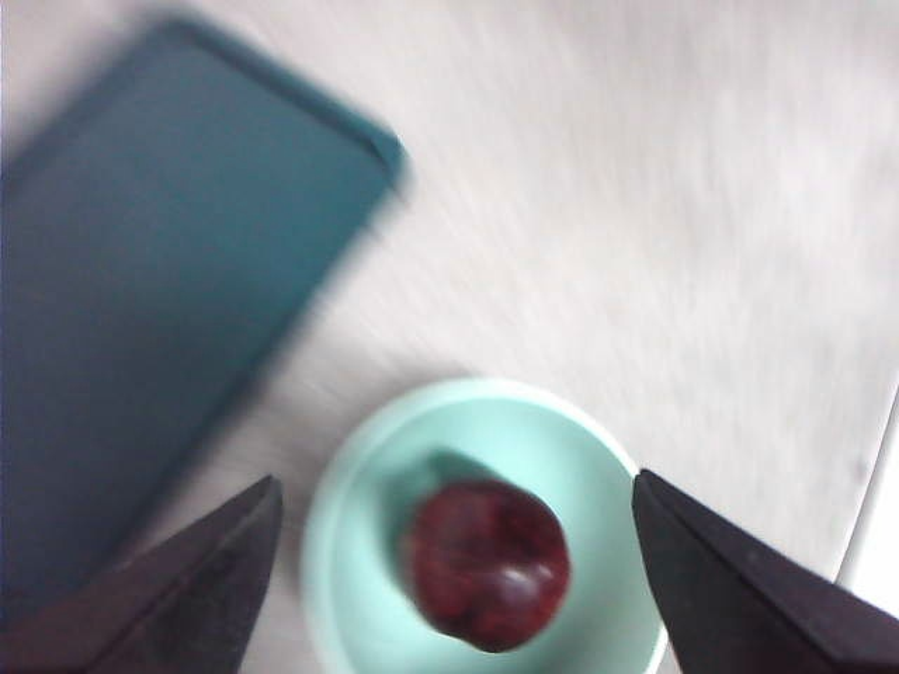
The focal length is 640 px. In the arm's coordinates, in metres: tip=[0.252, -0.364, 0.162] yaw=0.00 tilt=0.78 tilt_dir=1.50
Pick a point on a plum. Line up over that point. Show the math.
Plum: at (489, 565)
Spot straight below the gripper: (446, 543)
Offset right in the image ≈ 0.014 m
Offset up in the image ≈ -0.007 m
Image right, in the arm's axes = (cos(yaw), sin(yaw)) = (cos(0.00), sin(0.00)) = (1.000, 0.000)
Image up, in the arm's axes = (-sin(yaw), cos(yaw)) = (0.000, 1.000)
Move = offset right × image right + offset up × image up = 0.014 × (1.000, 0.000) + (-0.007) × (0.000, 1.000) = (0.014, -0.007) m
Goal = tip + move = (0.252, -0.364) + (0.014, -0.007) = (0.266, -0.371) m
Distance to move = √(0.014² + (-0.007)²) = 0.016 m
Lined up before moving (within 0.02 m)? 0.016 < 0.02, so yes
